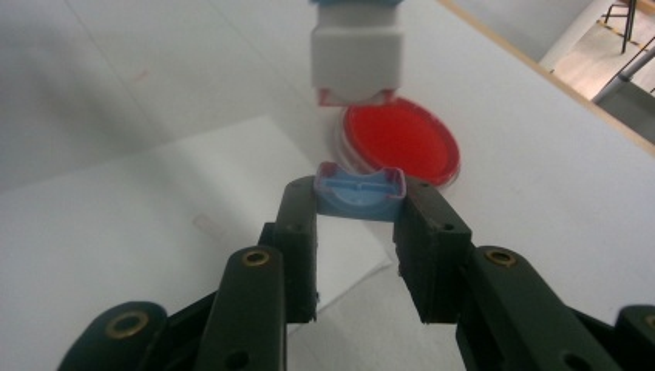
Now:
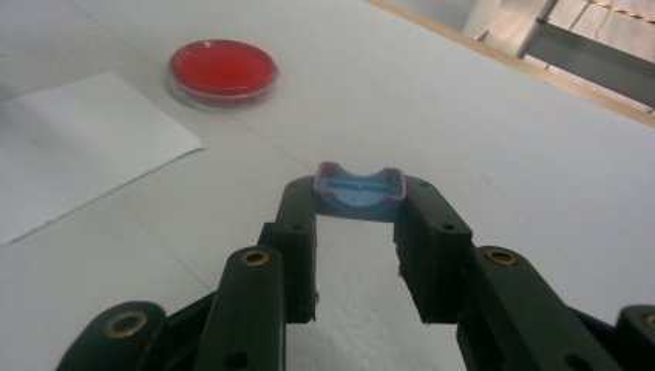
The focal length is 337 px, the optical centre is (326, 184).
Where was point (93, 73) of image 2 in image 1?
[248, 114]
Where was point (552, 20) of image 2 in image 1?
[635, 80]
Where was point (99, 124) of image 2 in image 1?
[266, 201]
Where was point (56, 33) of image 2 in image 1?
[202, 45]
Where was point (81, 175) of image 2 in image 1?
hidden
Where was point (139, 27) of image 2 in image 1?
[288, 49]
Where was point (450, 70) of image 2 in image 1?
[617, 170]
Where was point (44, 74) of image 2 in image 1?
[195, 108]
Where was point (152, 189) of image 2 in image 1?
[342, 326]
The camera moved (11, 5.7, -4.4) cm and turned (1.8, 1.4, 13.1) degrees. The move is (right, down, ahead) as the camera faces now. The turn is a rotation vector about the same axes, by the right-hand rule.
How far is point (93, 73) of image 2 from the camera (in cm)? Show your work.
Same point in image 1: (248, 114)
Lens distortion: small
Corrected for the turn = (248, 114) rotated by (-1.8, -1.4, -13.1) degrees = (227, 145)
Parallax in x = 227 - 93 = 134 px
Pixels from centre = 227 - 326 = -99 px
Depth = (focal length * move right - pixels from centre * move ahead) / parallax = (337 * 11 - (-99) * (-4.4)) / 134 = (3707 - 435.6) / 134 = 3271.4 / 134 = 24.4 cm
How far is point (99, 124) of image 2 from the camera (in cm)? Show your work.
Same point in image 1: (266, 201)
Lens distortion: small
Corrected for the turn = (266, 201) rotated by (-1.8, -1.4, -13.1) degrees = (264, 226)
Parallax in x = 264 - 99 = 165 px
Pixels from centre = 264 - 326 = -62 px
Depth = (focal length * move right - pixels from centre * move ahead) / parallax = (337 * 11 - (-62) * (-4.4)) / 165 = (3707 - 272.8) / 165 = 3434.2 / 165 = 20.8 cm
